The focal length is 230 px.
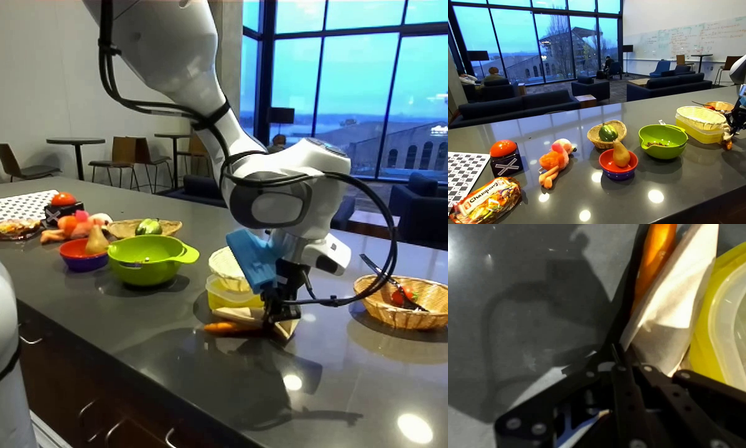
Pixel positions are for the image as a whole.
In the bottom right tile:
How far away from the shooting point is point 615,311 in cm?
19.0

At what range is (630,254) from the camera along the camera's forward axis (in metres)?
0.181

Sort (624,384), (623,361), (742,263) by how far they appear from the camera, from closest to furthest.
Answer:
1. (624,384)
2. (623,361)
3. (742,263)

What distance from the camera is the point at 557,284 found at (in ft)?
0.561

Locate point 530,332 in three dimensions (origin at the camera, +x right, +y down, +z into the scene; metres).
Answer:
(-0.052, -0.002, 0.174)

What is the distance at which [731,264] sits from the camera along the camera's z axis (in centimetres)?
16.8

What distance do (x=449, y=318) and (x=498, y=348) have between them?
39 millimetres

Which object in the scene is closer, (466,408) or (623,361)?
(623,361)

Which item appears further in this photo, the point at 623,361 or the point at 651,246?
the point at 651,246

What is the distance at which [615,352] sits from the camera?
0.496ft

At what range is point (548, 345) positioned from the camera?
18.1 cm

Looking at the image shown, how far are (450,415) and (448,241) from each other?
12.9 centimetres

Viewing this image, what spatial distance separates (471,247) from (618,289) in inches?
4.34

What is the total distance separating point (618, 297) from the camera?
188 mm

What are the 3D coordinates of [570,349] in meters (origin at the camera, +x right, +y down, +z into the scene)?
(-0.022, 0.011, 0.188)

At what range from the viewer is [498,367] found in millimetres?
174

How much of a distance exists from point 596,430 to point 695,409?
4.0 centimetres
